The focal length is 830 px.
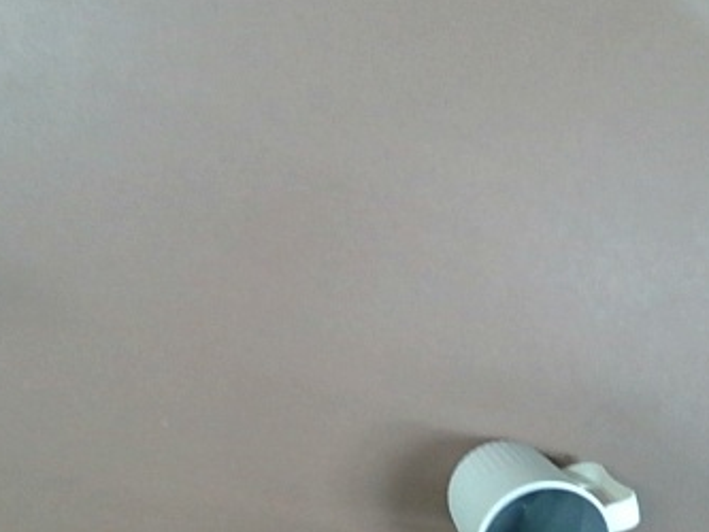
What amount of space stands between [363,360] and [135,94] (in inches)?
8.66

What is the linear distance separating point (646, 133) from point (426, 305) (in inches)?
7.26

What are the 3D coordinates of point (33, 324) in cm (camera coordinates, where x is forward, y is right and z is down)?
(52.4, -20.3, 3.8)

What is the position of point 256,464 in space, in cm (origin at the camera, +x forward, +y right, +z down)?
(54.2, -6.5, 13.3)

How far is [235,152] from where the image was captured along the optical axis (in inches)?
20.78

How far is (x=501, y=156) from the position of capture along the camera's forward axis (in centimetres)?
54.3

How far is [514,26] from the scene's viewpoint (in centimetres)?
53.7

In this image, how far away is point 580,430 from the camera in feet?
1.837

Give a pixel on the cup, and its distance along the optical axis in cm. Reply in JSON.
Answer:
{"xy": [539, 530], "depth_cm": 51.6}

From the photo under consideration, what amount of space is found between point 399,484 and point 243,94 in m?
0.274

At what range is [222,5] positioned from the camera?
1.709 feet

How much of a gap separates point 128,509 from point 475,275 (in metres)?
0.277

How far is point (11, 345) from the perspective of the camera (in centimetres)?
52.4

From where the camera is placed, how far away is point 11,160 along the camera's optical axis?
0.517 m

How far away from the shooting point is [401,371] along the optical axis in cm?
54.6
